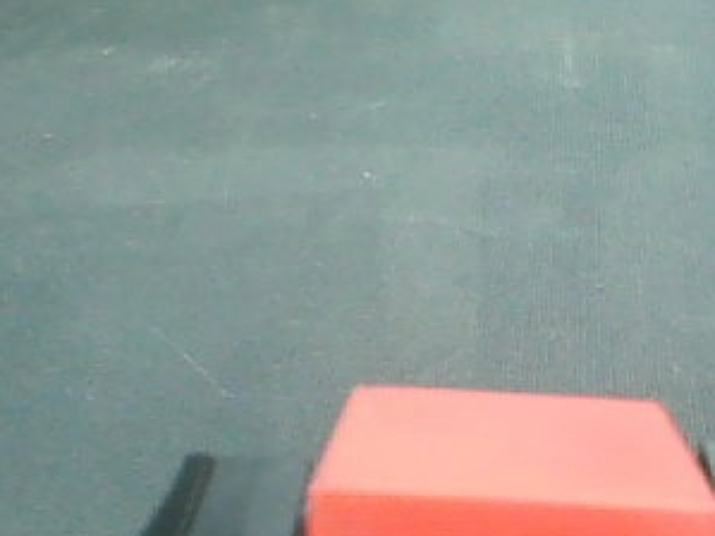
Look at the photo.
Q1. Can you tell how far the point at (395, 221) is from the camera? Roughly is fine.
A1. The distance between the lens and the point at (395, 221) is 646 mm.

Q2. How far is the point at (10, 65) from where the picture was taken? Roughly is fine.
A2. The z-distance from the camera to the point at (10, 65) is 855 mm.

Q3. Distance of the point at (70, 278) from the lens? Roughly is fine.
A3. The estimated depth of the point at (70, 278) from the camera is 619 mm.

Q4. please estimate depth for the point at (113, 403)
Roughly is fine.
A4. Along the camera's viewing axis, the point at (113, 403) is 531 mm out.

